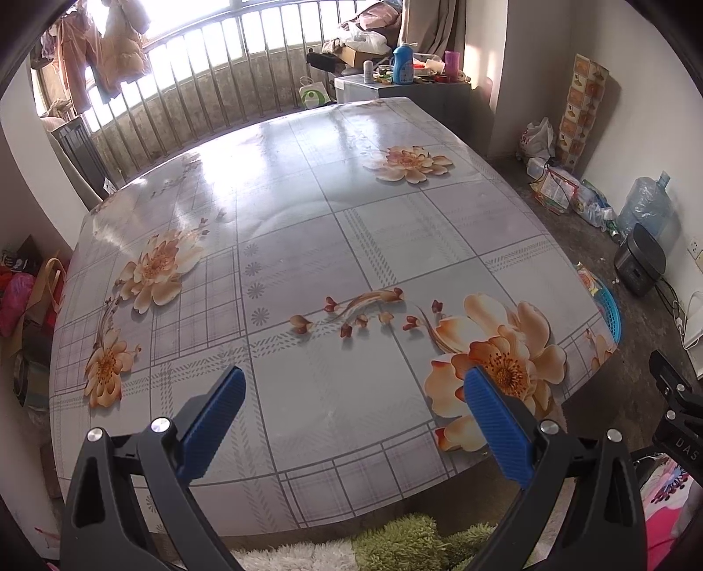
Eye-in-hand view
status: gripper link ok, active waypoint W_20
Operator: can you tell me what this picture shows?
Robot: a gripper with two blue pads is held over a big covered surface in a cluttered room, with a railing and hanging clothes by a bright window.
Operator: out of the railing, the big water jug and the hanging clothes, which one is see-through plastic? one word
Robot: jug
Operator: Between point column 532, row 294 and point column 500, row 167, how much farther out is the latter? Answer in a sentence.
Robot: The gap is 38.9 inches.
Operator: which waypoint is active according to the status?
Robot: W_20
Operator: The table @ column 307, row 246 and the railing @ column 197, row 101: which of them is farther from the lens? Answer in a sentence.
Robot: The railing is further.
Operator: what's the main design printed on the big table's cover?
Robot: large orange and cream flowers
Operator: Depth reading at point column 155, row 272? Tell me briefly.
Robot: Maybe 9.5 inches.
